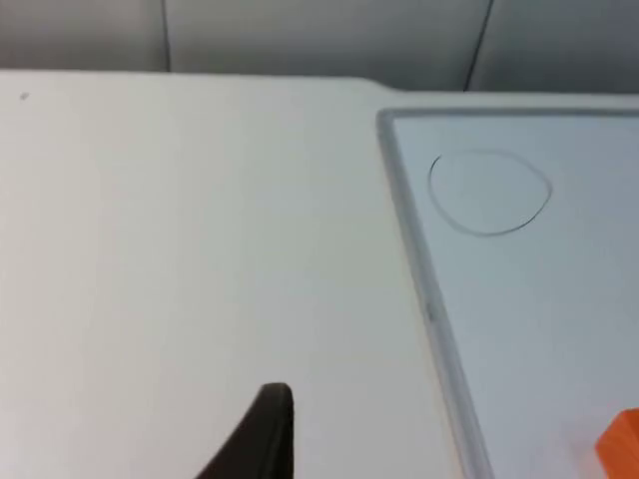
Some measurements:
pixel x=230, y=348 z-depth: 19 in
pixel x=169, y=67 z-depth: 32 in
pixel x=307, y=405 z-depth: 18 in
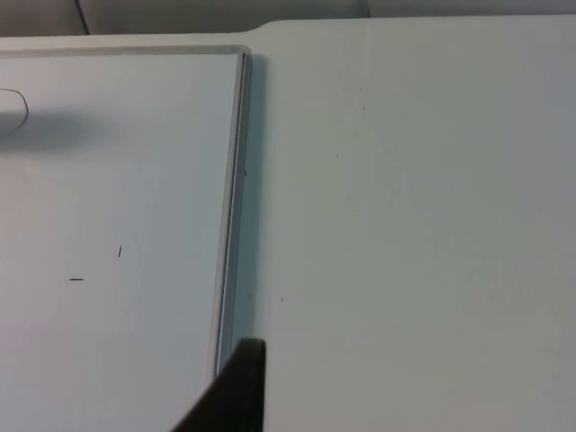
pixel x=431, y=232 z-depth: 19 in
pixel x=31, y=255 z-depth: 19 in
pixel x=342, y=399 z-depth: 15 in
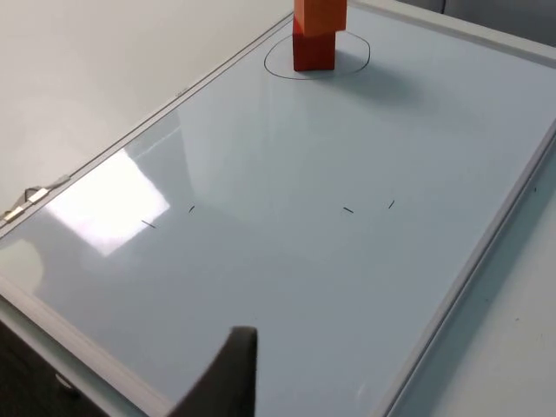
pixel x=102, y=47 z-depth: 28 in
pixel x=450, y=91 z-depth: 24 in
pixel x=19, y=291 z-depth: 18 in
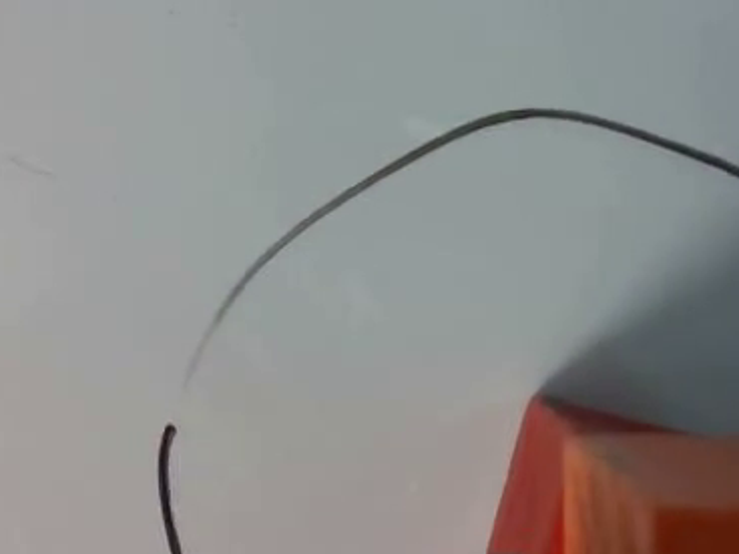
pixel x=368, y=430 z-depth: 8 in
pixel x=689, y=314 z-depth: 8 in
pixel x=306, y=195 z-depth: 8 in
